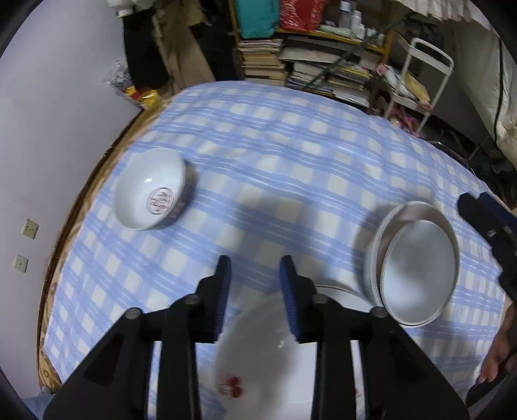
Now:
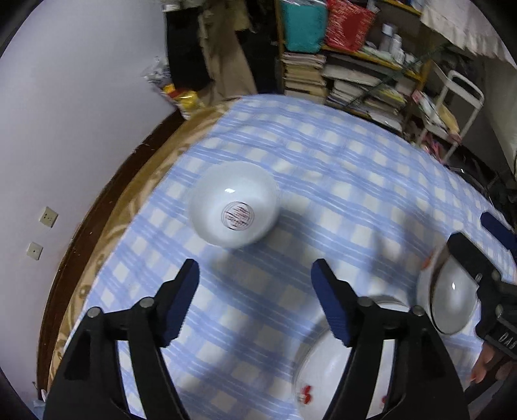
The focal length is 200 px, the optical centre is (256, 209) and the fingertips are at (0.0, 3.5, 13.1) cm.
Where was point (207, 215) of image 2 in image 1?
[132, 203]
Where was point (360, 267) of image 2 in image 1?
[287, 245]
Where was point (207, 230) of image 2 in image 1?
[131, 217]
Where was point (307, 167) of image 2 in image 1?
[233, 145]
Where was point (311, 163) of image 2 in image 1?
[238, 140]
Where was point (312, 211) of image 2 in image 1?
[230, 188]
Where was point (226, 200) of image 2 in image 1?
[151, 187]
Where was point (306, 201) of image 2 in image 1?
[225, 179]
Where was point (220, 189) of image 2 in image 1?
[141, 178]
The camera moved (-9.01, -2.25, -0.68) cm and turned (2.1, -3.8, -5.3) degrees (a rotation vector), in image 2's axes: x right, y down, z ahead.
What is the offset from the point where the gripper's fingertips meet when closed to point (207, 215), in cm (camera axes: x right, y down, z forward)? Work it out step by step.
Match in image 1: (132, 203)
Lens distortion: too large to triangulate
Estimated depth ≈ 25.8 cm
Right of the camera ≈ -6.5 cm
Down from the camera ≈ 0.7 cm
From the fingertips = (right, down, depth) - fingertips = (-6.5, 0.7, 25.8) - (0.0, 3.5, 13.1) = (-6.5, -2.8, 12.7) cm
Would the fingertips close on that exact spot? no
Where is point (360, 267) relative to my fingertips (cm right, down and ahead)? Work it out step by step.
Match in image 1: (287, 245)
Lens distortion: too large to triangulate
Estimated depth ≈ 22.4 cm
Right of the camera ≈ 13.5 cm
Down from the camera ≈ 7.5 cm
From the fingertips = (right, down, depth) - fingertips = (13.5, 7.5, 22.4) - (0.0, 3.5, 13.1) = (13.5, 4.0, 9.3) cm
Would the fingertips close on that exact spot? no
